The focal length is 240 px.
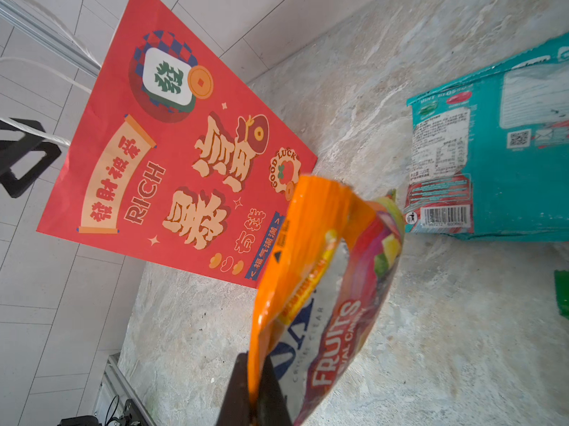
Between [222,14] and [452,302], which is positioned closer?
[452,302]

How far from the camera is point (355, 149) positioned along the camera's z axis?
13.44 inches

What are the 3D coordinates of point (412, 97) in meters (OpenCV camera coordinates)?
(0.137, -0.117, 0.287)

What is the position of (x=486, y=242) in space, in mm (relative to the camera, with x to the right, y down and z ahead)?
(172, 24, 230)

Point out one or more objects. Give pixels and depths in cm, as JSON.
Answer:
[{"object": "red paper bag", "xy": [164, 154], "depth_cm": 21.5}, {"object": "orange packet", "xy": [312, 295], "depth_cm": 8.3}]

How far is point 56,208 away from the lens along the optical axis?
16.7 cm

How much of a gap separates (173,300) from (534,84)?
24.04 inches

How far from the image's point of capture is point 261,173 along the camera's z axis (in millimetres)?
304

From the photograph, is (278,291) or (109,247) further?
(109,247)

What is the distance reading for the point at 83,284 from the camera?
604mm

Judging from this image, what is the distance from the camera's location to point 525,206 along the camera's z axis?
0.666ft

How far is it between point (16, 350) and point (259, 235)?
71.0cm

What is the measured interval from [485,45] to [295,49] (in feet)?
1.051

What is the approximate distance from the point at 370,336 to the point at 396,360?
2.8 centimetres

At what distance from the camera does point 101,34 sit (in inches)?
21.93

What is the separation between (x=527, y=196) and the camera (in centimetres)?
20.3

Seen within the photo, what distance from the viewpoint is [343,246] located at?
8.7 centimetres
